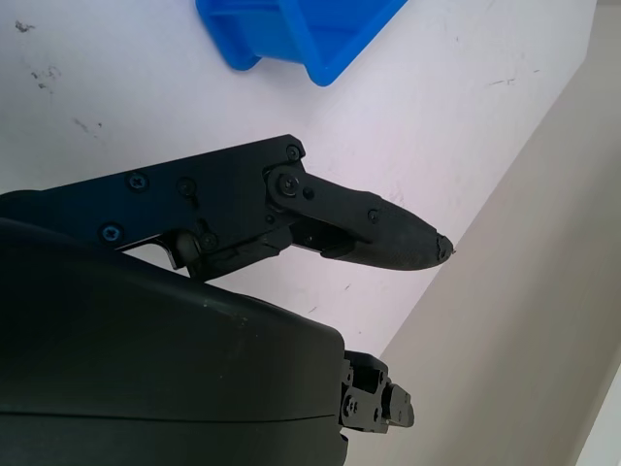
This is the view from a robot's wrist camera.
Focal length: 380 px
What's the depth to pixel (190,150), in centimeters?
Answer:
22.0 centimeters
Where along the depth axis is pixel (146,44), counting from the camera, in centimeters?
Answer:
18.2 centimeters
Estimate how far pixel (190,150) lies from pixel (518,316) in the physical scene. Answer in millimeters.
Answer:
581 millimeters
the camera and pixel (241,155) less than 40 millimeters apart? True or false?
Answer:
False
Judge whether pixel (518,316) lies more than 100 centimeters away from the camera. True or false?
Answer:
False
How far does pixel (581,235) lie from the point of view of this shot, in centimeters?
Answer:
65.4 centimeters
